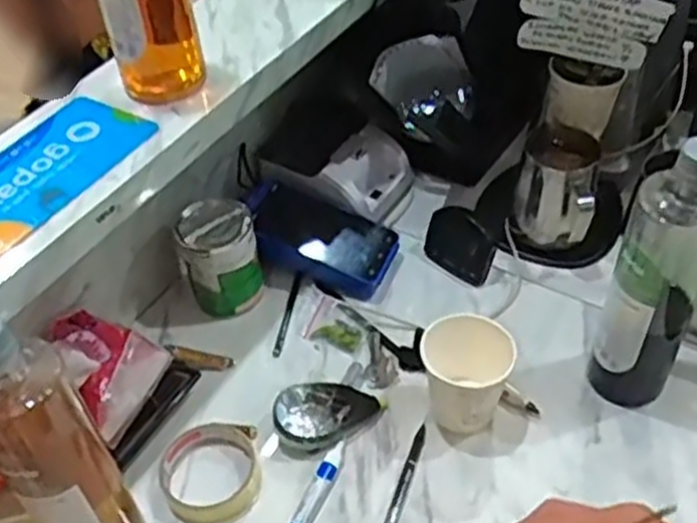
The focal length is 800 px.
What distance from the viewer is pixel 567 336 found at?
2.535 feet

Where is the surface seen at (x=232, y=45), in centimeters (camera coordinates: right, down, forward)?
(-10.4, -19.4, 72.2)

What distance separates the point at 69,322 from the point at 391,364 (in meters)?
0.30

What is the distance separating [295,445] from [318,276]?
0.642ft

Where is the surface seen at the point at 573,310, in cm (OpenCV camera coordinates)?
(22.7, 5.0, 80.1)

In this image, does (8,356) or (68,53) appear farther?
(68,53)

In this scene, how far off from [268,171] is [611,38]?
383mm

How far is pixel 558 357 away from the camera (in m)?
0.76

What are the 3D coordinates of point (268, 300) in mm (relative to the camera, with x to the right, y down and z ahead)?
(-84, 41, 834)

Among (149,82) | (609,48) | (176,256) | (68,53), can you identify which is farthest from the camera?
(68,53)

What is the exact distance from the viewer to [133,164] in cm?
60.7

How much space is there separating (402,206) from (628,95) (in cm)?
26.8

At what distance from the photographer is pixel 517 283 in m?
0.82

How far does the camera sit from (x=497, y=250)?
0.86 m

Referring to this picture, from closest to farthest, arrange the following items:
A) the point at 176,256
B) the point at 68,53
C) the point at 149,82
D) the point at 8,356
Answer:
the point at 8,356 < the point at 149,82 < the point at 176,256 < the point at 68,53

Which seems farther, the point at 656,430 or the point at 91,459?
the point at 656,430

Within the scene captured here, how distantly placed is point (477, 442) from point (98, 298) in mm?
382

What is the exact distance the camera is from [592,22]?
715 millimetres

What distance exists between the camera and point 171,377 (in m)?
0.74

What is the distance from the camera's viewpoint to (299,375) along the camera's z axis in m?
0.76

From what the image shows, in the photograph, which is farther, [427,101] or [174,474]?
[427,101]

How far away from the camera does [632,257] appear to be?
612 mm

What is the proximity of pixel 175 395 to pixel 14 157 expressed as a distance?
0.825 ft
